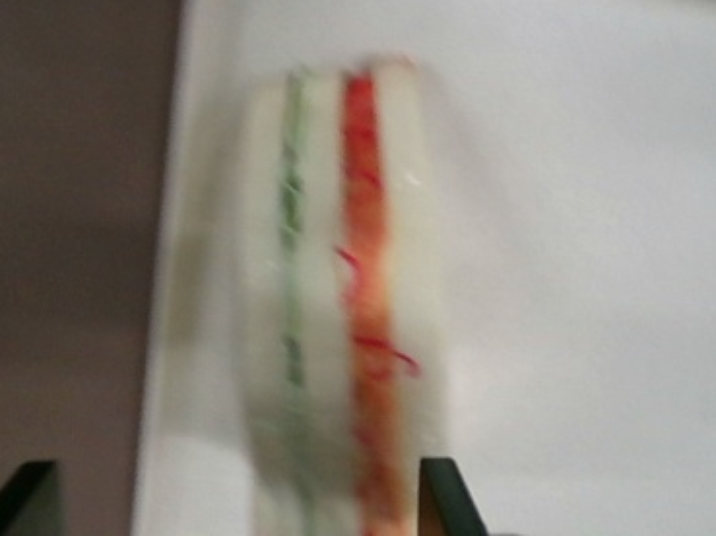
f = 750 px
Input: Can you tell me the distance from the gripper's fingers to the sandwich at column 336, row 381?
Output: 2.6 centimeters
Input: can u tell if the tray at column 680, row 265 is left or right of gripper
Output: right
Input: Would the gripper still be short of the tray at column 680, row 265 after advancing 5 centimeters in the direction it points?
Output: yes
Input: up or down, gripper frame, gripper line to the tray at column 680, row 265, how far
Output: 2.9 centimeters up
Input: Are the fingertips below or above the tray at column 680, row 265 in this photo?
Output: below
